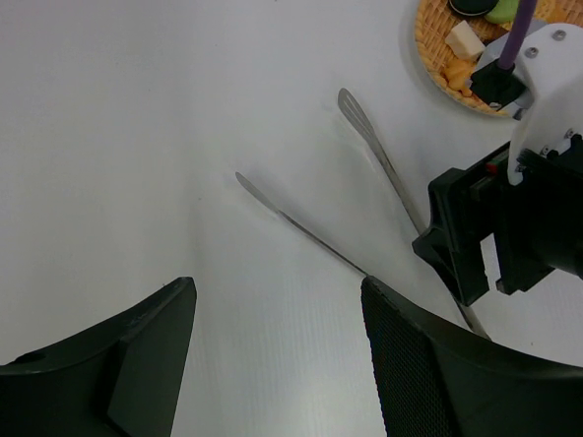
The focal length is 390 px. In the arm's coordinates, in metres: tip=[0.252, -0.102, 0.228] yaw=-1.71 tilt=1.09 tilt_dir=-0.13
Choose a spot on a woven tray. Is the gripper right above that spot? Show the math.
Woven tray: pixel (435, 22)
Spot straight below the gripper: (283, 307)
Offset right in the picture ≈ 0.155 m
Offset up in the picture ≈ 0.278 m
Picture right, in the arm's axes = (cos(yaw), sin(yaw)) = (cos(-1.71), sin(-1.71)) = (-0.139, -0.990)
Picture up, in the arm's axes = (-sin(yaw), cos(yaw)) = (0.990, -0.139)
Move = offset right * picture right + offset up * picture up = 0.155 * (-0.139, -0.990) + 0.278 * (0.990, -0.139) = (0.254, -0.192) m
Goal = tip + move = (0.252, -0.102) + (0.254, -0.192) = (0.506, -0.294) m
Distance to move = sqrt(0.254^2 + (-0.192)^2) = 0.318 m
Lined up (within 0.02 m)? 0.318 >= 0.02, so no
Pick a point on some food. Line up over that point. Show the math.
Food: pixel (463, 41)
Spot straight below the gripper: (283, 307)
Offset right in the picture ≈ 0.172 m
Offset up in the picture ≈ 0.244 m
Picture right, in the arm's axes = (cos(yaw), sin(yaw)) = (cos(-1.71), sin(-1.71)) = (-0.139, -0.990)
Picture up, in the arm's axes = (-sin(yaw), cos(yaw)) = (0.990, -0.139)
Move = offset right * picture right + offset up * picture up = 0.172 * (-0.139, -0.990) + 0.244 * (0.990, -0.139) = (0.218, -0.204) m
Goal = tip + move = (0.252, -0.102) + (0.218, -0.204) = (0.470, -0.306) m
Distance to move = sqrt(0.218^2 + (-0.204)^2) = 0.299 m
Already lined up (within 0.02 m)? 0.299 >= 0.02, so no
